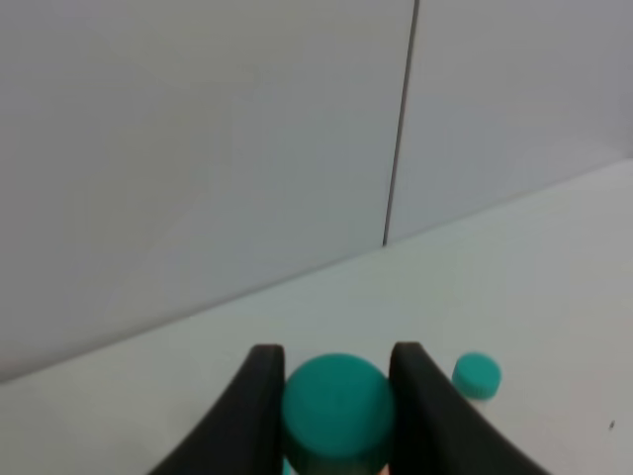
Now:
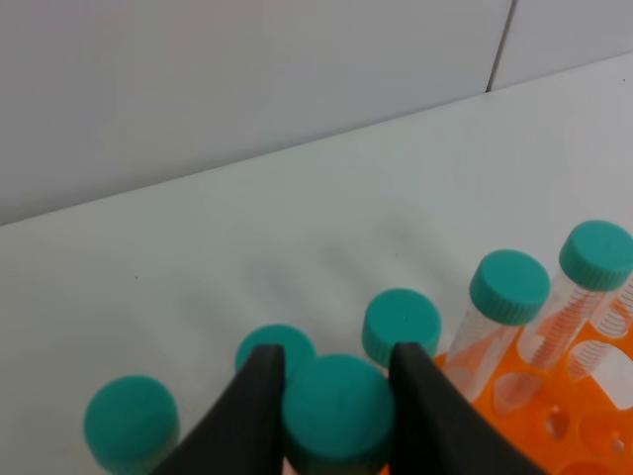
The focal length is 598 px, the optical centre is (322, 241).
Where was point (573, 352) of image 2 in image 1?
out of view
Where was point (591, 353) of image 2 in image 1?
out of view
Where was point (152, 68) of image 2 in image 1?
[95, 268]
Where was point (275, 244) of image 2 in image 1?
[201, 407]
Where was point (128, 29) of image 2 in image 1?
[74, 243]
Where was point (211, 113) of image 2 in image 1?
[146, 295]
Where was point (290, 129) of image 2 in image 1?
[217, 298]
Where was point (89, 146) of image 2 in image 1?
[41, 334]
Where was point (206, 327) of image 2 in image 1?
out of view
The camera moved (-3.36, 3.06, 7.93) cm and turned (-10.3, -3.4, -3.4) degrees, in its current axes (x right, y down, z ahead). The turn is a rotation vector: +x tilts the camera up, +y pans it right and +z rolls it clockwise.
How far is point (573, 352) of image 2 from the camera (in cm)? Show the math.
Match in image 1: out of view, so can't triangulate
Depth by eye ≈ 25.4 cm
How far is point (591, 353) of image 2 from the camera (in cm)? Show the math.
Match in image 1: out of view, so can't triangulate
Depth by eye ≈ 25.4 cm
